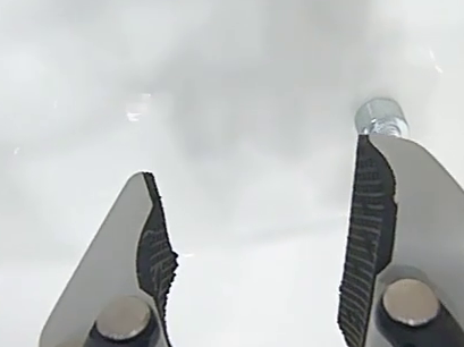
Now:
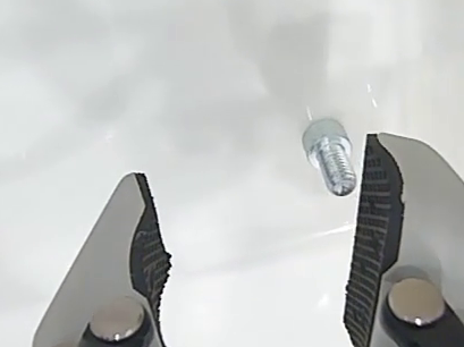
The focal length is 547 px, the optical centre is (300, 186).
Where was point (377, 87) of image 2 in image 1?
[447, 61]
